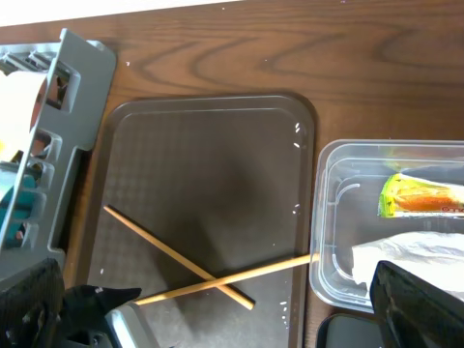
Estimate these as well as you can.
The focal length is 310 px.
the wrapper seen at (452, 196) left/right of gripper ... right
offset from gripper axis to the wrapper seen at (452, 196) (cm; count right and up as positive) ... 21.9, -6.8
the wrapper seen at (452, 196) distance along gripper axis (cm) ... 18.0
